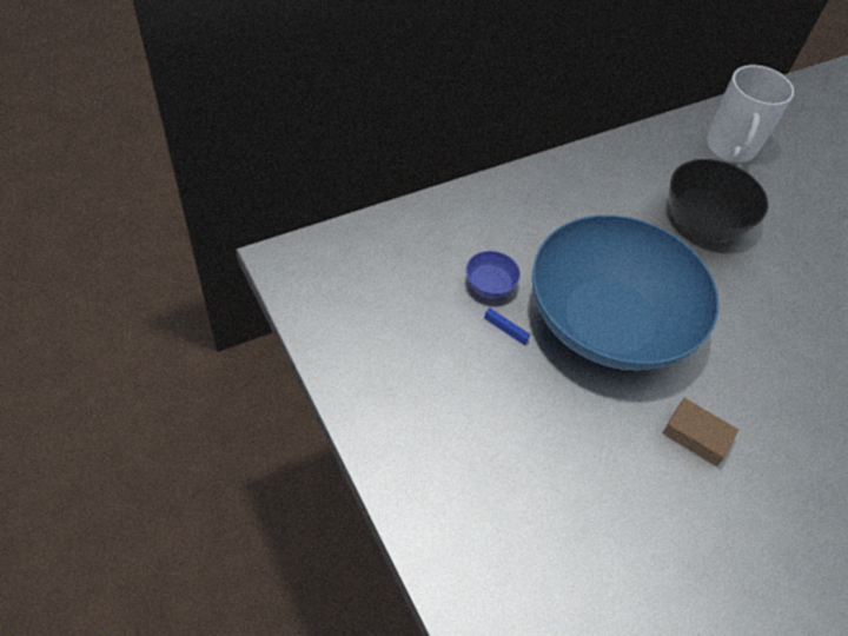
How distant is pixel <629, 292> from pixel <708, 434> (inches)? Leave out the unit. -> 9.3
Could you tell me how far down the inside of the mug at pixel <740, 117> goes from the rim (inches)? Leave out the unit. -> 4.7
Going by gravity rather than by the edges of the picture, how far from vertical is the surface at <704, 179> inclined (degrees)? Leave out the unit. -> 23
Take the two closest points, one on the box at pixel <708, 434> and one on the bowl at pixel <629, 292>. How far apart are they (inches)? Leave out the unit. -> 1.7
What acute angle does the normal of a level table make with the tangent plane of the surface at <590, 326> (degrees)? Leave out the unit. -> 90
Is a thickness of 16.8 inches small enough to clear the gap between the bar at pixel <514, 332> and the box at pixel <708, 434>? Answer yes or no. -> No.
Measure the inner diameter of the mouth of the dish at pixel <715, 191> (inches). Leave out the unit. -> 5.5
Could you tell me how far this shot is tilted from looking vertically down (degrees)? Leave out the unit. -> 36
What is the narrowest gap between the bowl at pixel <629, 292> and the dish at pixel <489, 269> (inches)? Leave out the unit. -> 1.0
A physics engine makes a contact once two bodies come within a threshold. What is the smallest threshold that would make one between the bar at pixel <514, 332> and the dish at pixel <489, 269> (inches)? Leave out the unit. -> 0.7
